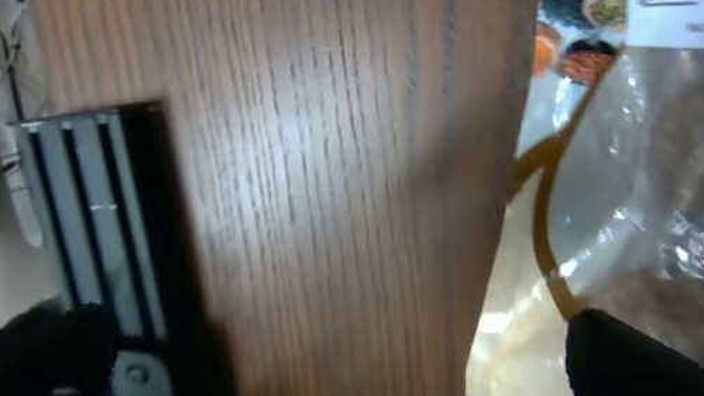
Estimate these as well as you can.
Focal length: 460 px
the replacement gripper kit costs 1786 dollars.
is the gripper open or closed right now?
it looks open, with its dark fingers spread wide apart.
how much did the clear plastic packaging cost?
can't tell from the photo
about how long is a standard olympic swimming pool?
an olympic pool is 50 metres long.
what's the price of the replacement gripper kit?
1786 dollars
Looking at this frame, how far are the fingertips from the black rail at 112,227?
0.142 m
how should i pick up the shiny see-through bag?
pinch it gently and lift slowly so the thin plastic doesn't tear or slip.
